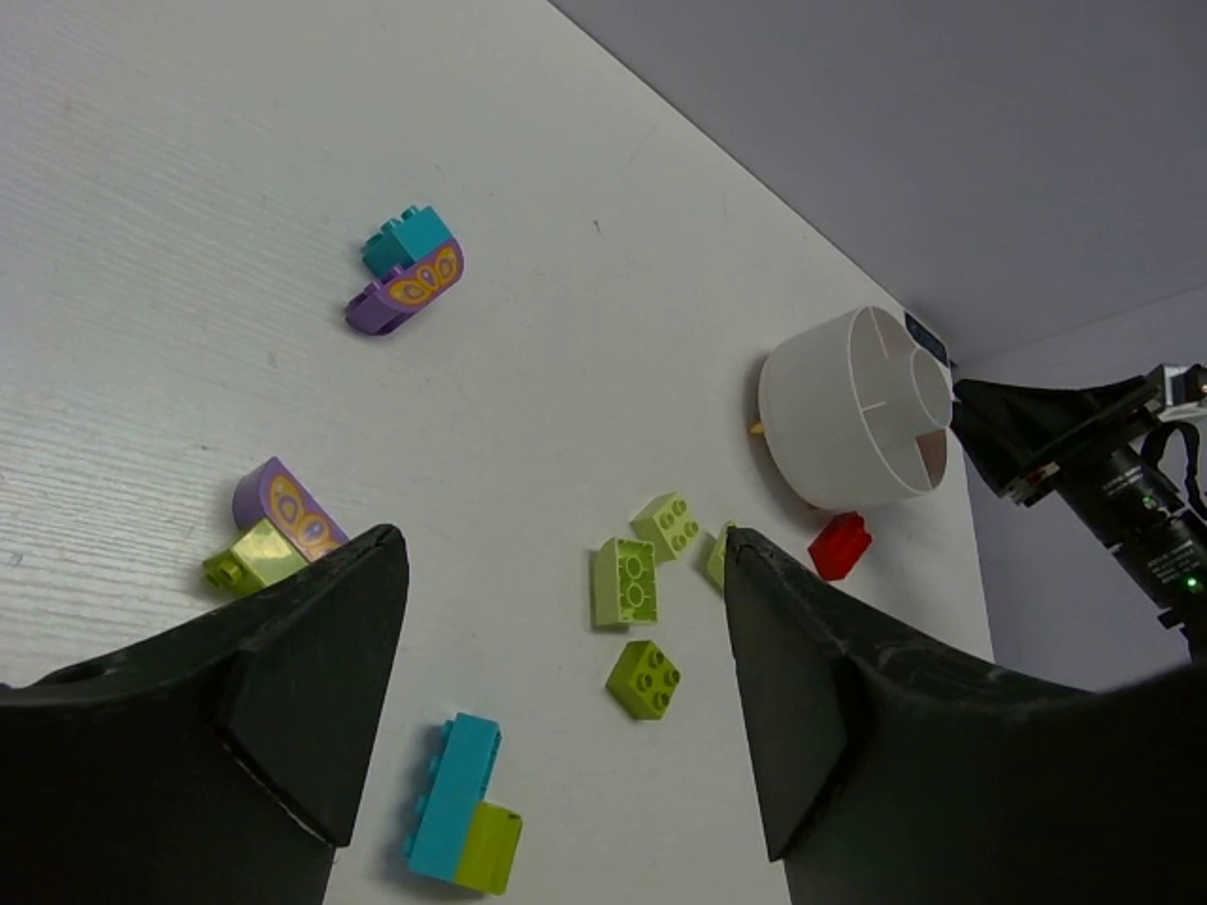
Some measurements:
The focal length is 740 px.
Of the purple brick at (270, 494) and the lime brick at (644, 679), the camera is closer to the purple brick.
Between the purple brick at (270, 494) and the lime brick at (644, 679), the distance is 9 inches.
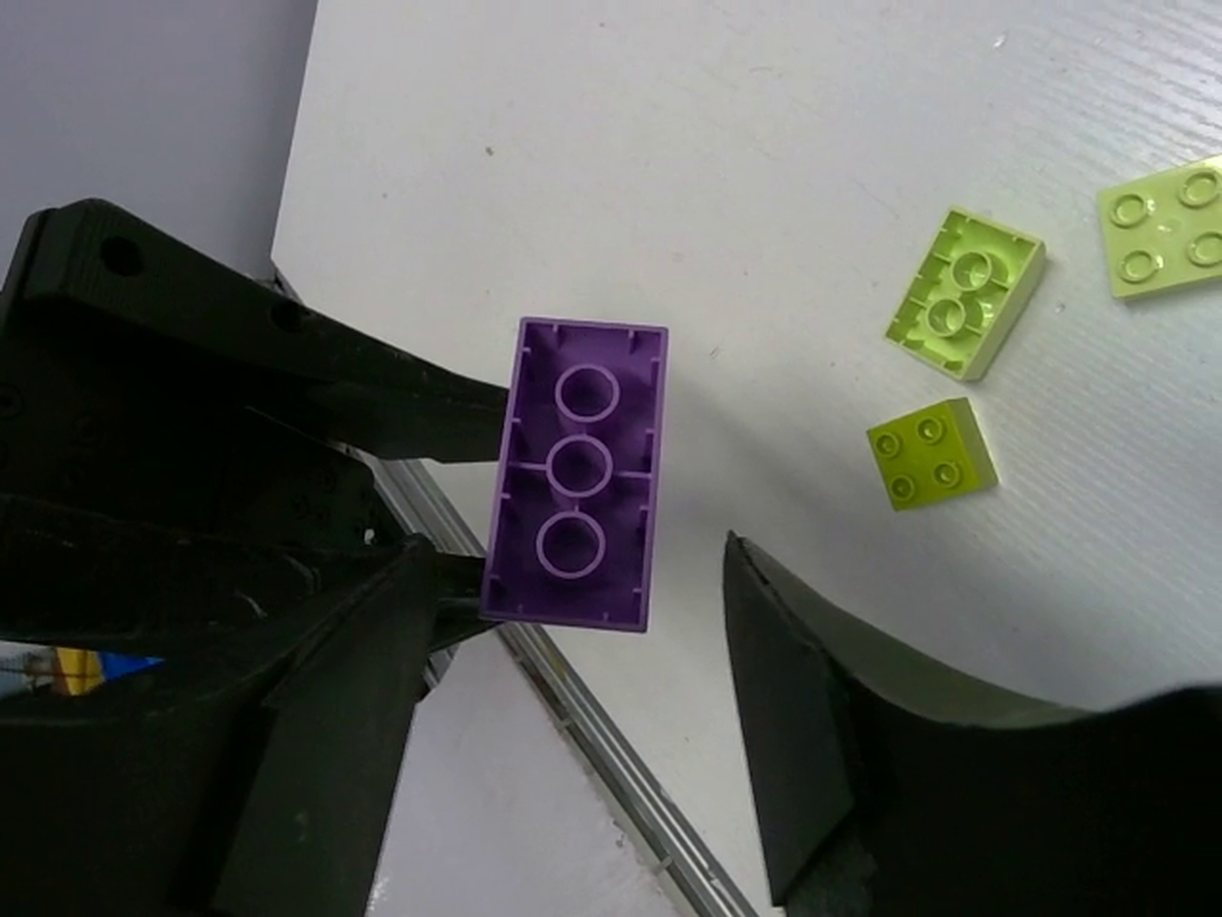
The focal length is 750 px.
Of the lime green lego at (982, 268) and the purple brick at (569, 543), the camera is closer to the purple brick.
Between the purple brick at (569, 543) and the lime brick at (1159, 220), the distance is 7 inches.
